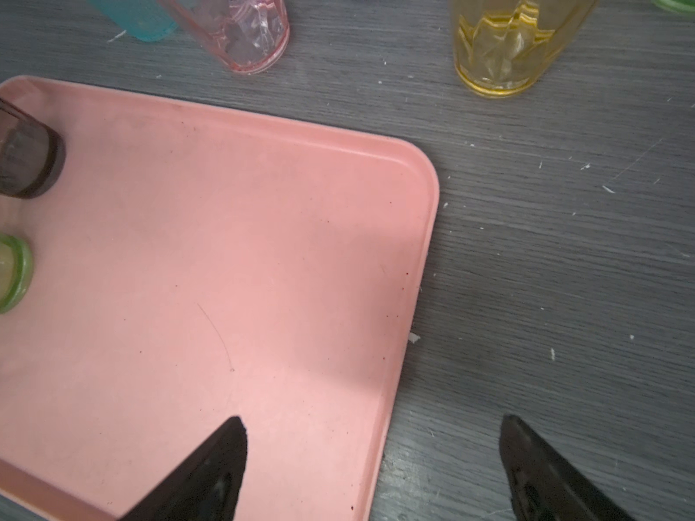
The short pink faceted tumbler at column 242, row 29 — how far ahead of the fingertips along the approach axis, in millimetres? 172 millimetres
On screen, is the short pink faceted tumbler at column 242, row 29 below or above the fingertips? Above
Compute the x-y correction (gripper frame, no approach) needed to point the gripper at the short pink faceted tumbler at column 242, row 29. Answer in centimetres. 8.4 centimetres to the left, 12.9 centimetres up
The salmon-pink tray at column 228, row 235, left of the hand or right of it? Left
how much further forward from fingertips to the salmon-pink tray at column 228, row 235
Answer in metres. 0.129 metres
